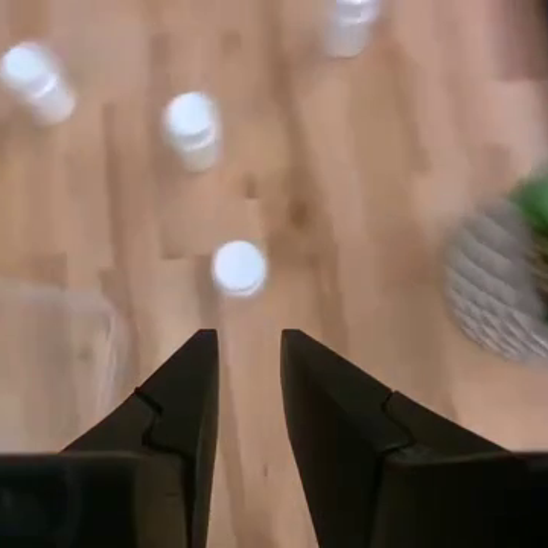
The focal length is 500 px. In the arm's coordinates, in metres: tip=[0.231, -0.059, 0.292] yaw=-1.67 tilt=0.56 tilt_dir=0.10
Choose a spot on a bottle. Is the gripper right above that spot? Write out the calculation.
Bottle: at (239, 267)
Spot straight below the gripper: (270, 362)
Offset right in the picture ≈ -0.023 m
Offset up in the picture ≈ 0.075 m
Picture right, in the arm's axes = (cos(yaw), sin(yaw)) = (cos(-1.67), sin(-1.67)) = (-0.099, -0.995)
Picture up, in the arm's axes = (-sin(yaw), cos(yaw)) = (0.995, -0.099)
Move = offset right × picture right + offset up × picture up = -0.023 × (-0.099, -0.995) + 0.075 × (0.995, -0.099) = (0.077, 0.015) m
Target = tip + move = (0.231, -0.059) + (0.077, 0.015) = (0.308, -0.044) m
Length of the move = √(0.077² + 0.015²) = 0.078 m
Lined up (within 0.02 m)? 0.078 ≥ 0.02, so no
